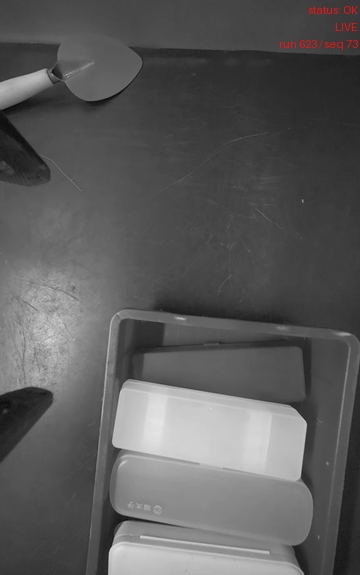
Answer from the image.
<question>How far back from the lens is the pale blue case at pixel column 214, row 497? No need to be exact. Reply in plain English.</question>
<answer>It's roughly 0.24 m from the lens.</answer>
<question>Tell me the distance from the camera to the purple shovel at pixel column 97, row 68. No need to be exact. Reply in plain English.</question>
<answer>Estimated at 0.27 m.</answer>
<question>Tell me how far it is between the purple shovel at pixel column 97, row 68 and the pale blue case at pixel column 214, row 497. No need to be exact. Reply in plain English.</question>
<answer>I get 0.55 m.</answer>
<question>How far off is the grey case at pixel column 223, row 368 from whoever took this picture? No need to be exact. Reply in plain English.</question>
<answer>It's about 0.26 m away.</answer>
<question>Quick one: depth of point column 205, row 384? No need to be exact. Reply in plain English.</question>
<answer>The camera is 0.26 m from point column 205, row 384.</answer>
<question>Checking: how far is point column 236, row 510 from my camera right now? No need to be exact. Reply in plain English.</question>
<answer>0.24 m or so.</answer>
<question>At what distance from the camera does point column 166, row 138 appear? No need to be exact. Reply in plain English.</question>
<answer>0.29 m, roughly.</answer>
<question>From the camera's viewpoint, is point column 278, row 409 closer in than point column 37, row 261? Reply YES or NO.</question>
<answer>YES</answer>
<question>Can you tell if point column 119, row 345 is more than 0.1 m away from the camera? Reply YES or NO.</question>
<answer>YES</answer>
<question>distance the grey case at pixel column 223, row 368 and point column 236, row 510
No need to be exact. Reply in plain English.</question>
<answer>My estimate is 0.16 m.</answer>
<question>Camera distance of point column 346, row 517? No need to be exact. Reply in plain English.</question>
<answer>Estimated at 0.28 m.</answer>
